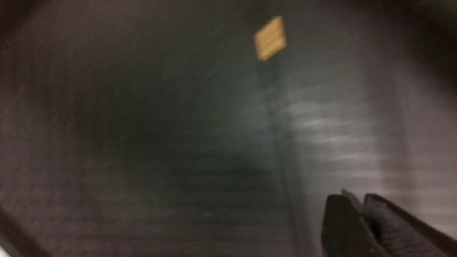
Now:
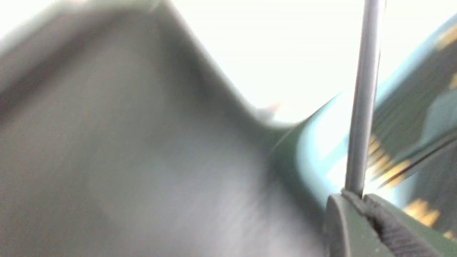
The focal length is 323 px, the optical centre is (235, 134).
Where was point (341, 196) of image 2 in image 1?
on the gripper
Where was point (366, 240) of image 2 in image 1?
on the gripper
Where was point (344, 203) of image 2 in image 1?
on the gripper
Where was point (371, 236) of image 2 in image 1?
on the gripper
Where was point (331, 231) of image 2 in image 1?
on the gripper
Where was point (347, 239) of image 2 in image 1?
on the gripper
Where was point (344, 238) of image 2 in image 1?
on the gripper
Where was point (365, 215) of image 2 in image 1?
on the gripper
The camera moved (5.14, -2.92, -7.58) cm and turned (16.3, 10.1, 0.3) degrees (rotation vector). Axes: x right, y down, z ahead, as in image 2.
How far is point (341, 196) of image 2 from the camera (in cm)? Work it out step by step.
In image 1: it moves with the camera, so can't triangulate
Depth by eye ~ 10.6 cm
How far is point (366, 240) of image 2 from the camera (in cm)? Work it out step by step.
In image 1: it moves with the camera, so can't triangulate
Depth by eye ~ 8.5 cm
